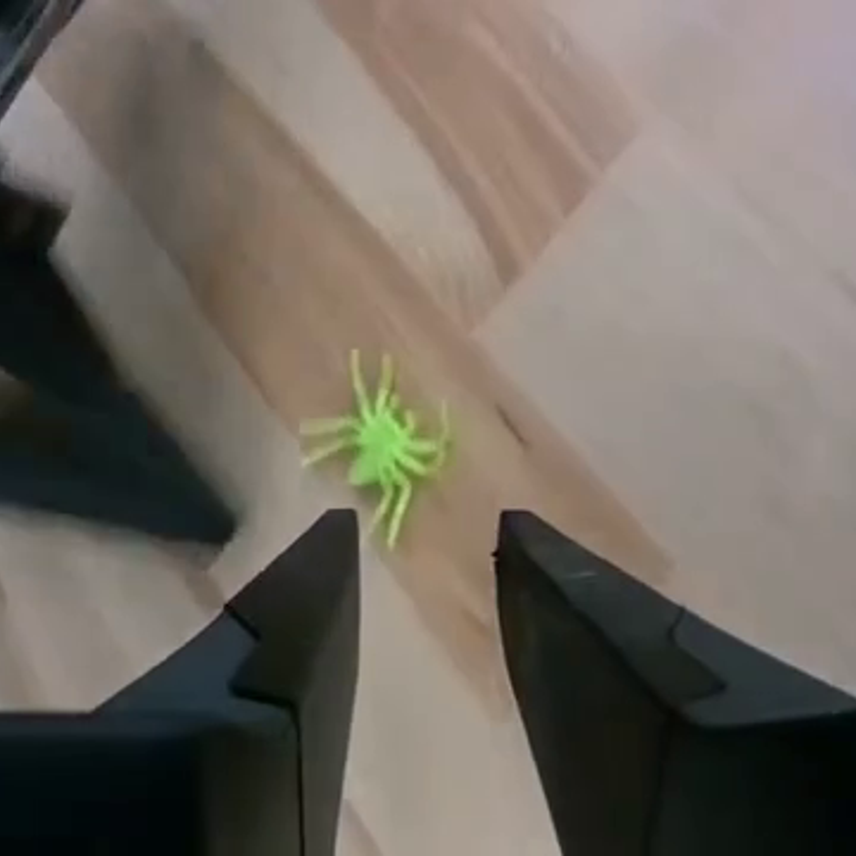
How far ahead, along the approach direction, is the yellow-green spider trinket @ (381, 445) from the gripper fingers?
Approximately 0.037 meters.
